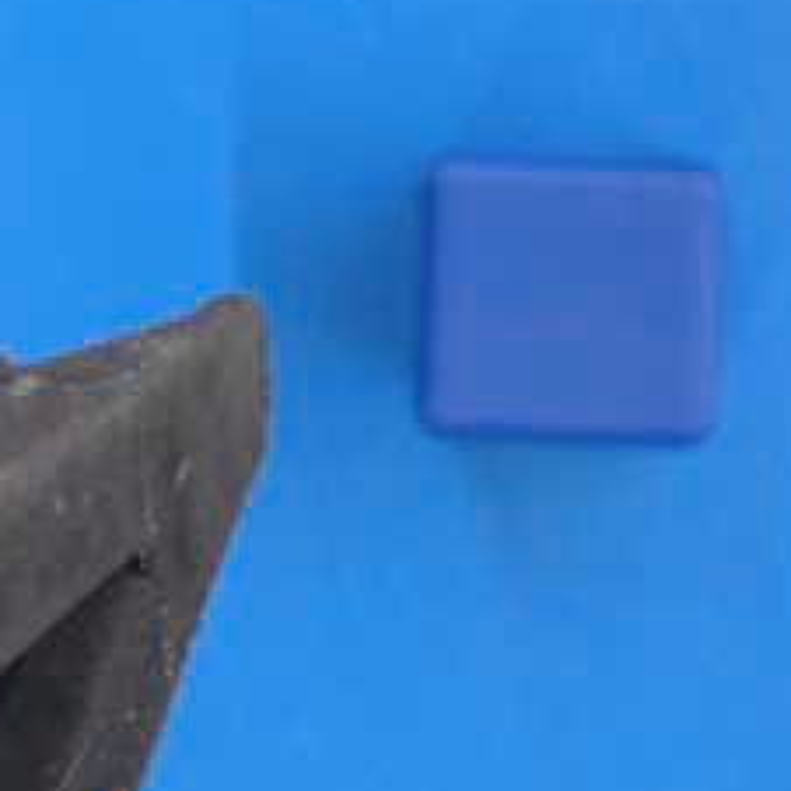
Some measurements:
the blue block aperture needed:
39 mm
the blue block distance to camera:
299 mm
